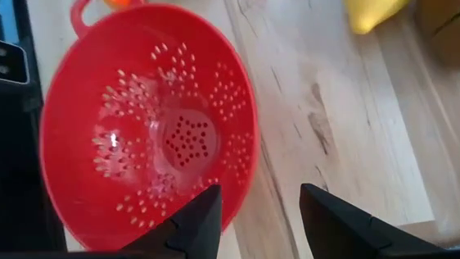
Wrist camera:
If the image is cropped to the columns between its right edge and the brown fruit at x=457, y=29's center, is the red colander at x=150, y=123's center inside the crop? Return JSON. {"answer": "no"}
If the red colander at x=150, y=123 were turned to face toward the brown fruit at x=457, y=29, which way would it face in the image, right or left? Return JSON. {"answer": "right"}
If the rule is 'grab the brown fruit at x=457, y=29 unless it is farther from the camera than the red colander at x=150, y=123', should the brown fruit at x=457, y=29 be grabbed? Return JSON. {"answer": "yes"}
